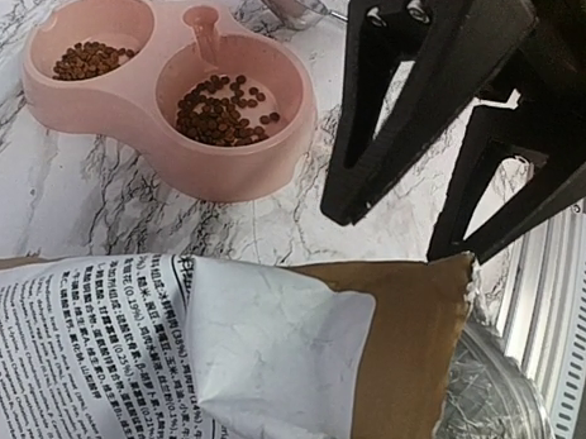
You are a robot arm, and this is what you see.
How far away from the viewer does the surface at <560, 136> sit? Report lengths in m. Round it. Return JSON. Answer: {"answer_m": 0.12}
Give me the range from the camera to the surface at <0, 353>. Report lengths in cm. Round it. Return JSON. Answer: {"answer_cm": 12}
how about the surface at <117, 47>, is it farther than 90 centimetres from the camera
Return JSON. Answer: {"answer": false}
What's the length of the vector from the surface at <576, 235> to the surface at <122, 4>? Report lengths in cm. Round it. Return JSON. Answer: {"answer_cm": 54}
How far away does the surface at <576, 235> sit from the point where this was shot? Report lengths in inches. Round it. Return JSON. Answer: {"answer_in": 16}
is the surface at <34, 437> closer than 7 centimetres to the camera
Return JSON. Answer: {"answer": false}
